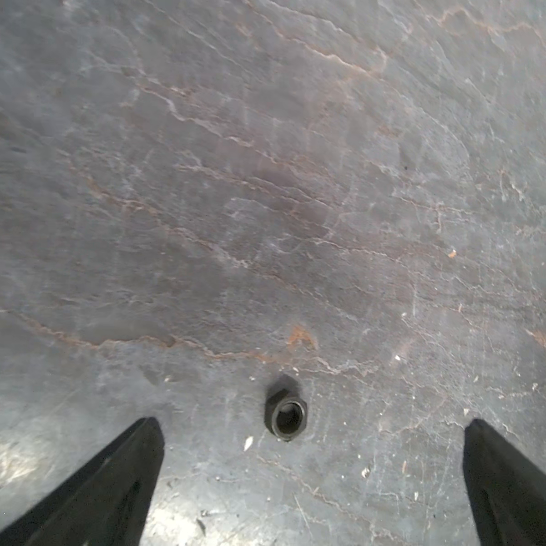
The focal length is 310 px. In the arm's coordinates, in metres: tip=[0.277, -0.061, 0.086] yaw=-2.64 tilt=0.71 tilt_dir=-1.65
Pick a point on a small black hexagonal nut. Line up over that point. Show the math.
Small black hexagonal nut: at (286, 412)
Going straight down, the gripper lands at: (243, 381)
Offset right in the picture: about 0.023 m
Offset up in the picture: about -0.016 m
Picture right, in the arm's axes = (cos(yaw), sin(yaw)) = (cos(-2.64), sin(-2.64)) = (-0.877, -0.481)
Picture up, in the arm's axes = (-sin(yaw), cos(yaw)) = (0.481, -0.877)
Move = offset right * picture right + offset up * picture up = 0.023 * (-0.877, -0.481) + (-0.016) * (0.481, -0.877) = (-0.028, 0.003) m
Goal = tip + move = (0.277, -0.061) + (-0.028, 0.003) = (0.249, -0.058) m
Distance to move = sqrt((-0.028)^2 + 0.003^2) = 0.028 m
Already lined up (within 0.02 m)? 0.028 >= 0.02, so no
